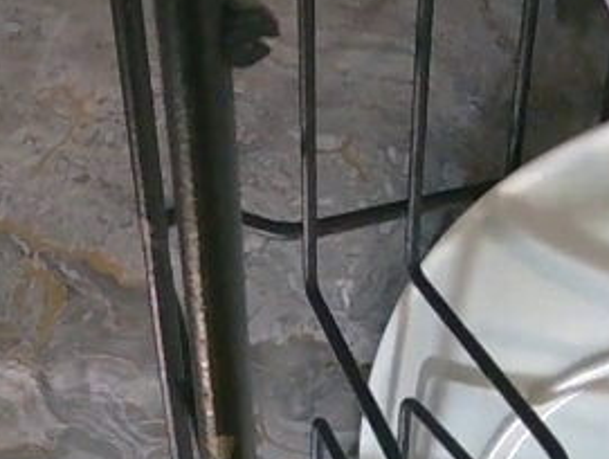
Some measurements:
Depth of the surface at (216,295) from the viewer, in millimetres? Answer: 76 mm.
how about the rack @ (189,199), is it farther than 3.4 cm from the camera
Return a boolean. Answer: True
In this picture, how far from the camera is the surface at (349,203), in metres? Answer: 0.222 m.
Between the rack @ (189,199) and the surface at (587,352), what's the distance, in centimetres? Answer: 13.8 cm.
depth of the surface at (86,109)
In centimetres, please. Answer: 18.2 cm.
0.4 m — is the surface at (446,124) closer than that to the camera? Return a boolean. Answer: True
